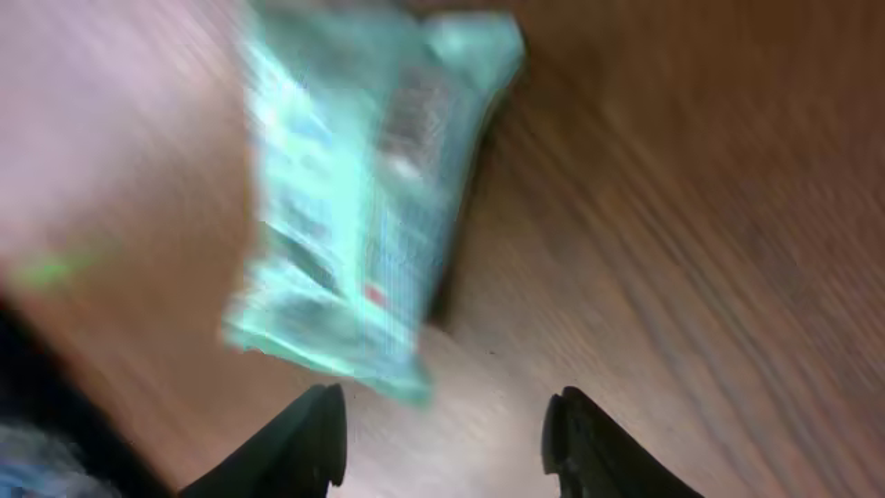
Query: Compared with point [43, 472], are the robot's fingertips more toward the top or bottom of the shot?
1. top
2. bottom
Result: 1. top
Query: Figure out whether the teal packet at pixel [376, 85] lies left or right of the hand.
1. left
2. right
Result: 1. left
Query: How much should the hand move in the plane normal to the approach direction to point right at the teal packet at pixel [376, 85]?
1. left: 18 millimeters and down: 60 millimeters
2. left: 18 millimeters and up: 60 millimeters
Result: 2. left: 18 millimeters and up: 60 millimeters
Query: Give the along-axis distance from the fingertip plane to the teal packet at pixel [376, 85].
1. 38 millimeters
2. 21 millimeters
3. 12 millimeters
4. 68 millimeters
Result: 4. 68 millimeters
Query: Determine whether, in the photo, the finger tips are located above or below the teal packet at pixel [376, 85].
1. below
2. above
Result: 1. below
